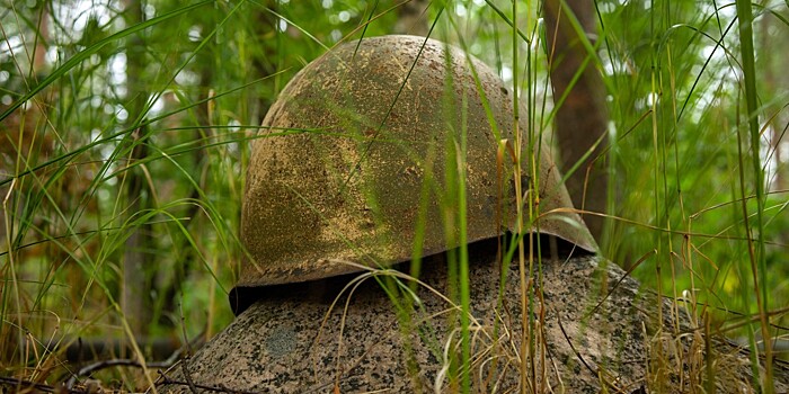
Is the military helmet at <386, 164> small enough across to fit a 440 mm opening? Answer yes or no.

Yes.

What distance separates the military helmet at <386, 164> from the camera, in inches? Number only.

30.5

